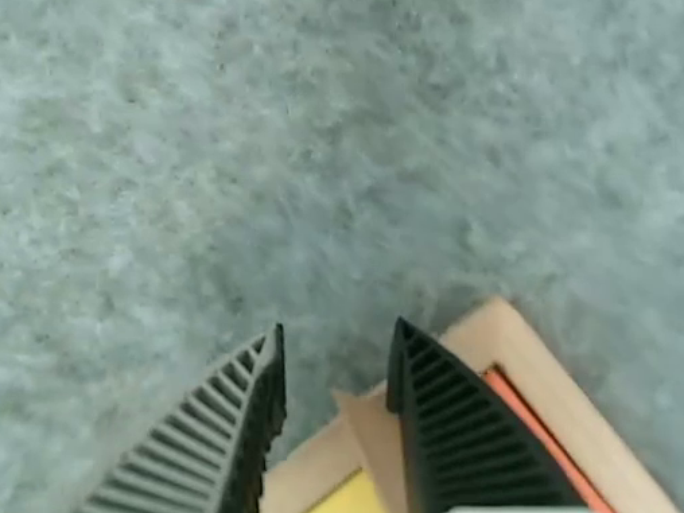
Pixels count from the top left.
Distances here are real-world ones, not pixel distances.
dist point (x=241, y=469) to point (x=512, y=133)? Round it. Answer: 9 centimetres
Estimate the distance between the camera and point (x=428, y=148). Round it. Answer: 13 centimetres
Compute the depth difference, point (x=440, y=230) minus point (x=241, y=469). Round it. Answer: 4 centimetres
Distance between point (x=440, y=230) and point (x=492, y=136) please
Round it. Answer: 2 centimetres
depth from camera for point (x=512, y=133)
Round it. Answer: 13 centimetres
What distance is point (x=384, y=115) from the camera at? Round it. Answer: 13 centimetres
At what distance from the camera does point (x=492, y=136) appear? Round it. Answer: 13 centimetres
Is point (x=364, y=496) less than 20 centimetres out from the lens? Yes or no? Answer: yes
